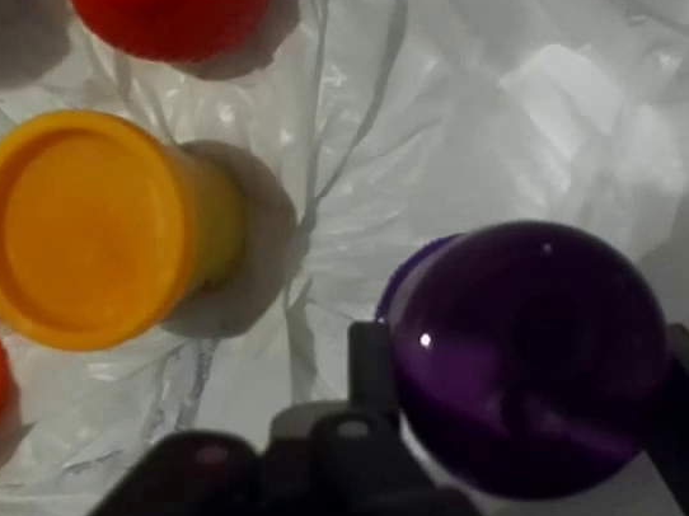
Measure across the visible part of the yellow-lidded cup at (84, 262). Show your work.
Actual size: about 4.9 cm
Edge pixels: (45, 343), (148, 133)
Size in the image = sqrt((148 - 45)^2 + (343 - 133)^2) = 234 px
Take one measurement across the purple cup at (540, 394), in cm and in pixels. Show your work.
Actual size: about 4.4 cm
Edge pixels: (496, 226), (567, 495)
Size in the image = sqrt((567 - 496)^2 + (495 - 226)^2) = 278 px
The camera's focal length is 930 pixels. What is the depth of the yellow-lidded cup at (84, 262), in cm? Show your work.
Distance from the camera = focal length * actual size / size in the image = 930 * 4.9 / 234 = 19.5 cm
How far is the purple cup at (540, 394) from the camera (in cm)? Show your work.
Distance from the camera = focal length * actual size / size in the image = 930 * 4.4 / 278 = 14.7 cm
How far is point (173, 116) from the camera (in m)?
0.239
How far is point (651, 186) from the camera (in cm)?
21.3
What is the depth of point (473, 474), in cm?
15.0
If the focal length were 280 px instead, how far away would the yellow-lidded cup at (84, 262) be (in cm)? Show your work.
Distance from the camera = focal length * actual size / size in the image = 280 * 4.9 / 234 = 5.9 cm
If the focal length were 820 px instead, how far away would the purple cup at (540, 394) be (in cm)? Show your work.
Distance from the camera = focal length * actual size / size in the image = 820 * 4.4 / 278 = 13.0 cm
